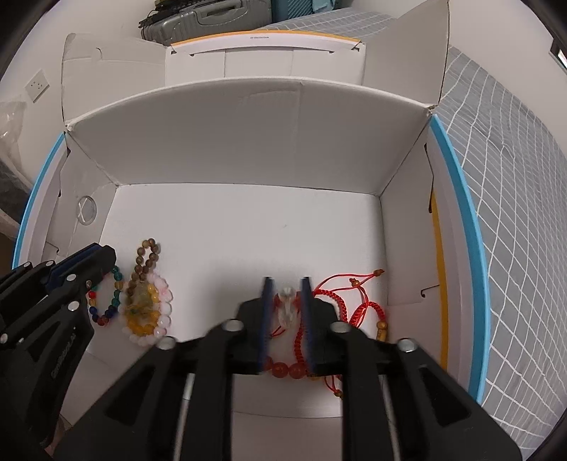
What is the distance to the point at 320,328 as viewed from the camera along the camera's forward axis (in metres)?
0.076

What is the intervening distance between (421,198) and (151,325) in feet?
0.808

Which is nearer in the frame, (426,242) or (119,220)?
(426,242)

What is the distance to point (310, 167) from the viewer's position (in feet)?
0.618

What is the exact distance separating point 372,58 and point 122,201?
1.285 feet

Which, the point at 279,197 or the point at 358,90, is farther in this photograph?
the point at 279,197

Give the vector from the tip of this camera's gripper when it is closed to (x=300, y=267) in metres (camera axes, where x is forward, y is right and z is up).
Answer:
(0.060, 0.008, 0.005)

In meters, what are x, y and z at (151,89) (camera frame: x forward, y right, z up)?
(0.248, -0.226, 0.232)

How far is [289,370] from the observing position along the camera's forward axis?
0.499 feet

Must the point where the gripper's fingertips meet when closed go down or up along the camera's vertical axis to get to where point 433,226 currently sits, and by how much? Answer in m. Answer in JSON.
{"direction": "up", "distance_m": 0.039}

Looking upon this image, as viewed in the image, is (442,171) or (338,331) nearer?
(338,331)

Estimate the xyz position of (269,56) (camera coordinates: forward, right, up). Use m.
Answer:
(0.264, -0.033, 0.276)

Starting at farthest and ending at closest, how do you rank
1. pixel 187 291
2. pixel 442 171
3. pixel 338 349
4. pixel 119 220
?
pixel 119 220
pixel 187 291
pixel 442 171
pixel 338 349

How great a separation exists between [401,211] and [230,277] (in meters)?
0.158

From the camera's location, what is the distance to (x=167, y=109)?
0.127m

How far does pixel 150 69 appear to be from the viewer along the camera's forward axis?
0.734ft

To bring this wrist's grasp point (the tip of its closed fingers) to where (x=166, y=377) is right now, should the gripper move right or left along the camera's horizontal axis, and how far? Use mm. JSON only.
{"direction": "left", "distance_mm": 37}

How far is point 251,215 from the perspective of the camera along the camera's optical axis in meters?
0.207

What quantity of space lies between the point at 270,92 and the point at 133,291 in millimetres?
205

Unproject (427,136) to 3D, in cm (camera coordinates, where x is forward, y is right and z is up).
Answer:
(12.0, 9.6, 6.5)

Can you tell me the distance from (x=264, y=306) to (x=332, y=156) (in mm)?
135

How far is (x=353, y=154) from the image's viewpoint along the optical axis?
0.166m

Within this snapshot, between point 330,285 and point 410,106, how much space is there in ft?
0.510

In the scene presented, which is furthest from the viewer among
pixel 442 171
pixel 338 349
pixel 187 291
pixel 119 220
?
pixel 119 220

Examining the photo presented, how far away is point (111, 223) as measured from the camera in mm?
201

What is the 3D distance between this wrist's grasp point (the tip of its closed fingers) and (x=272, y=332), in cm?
6.1

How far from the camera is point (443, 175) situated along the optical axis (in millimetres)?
105
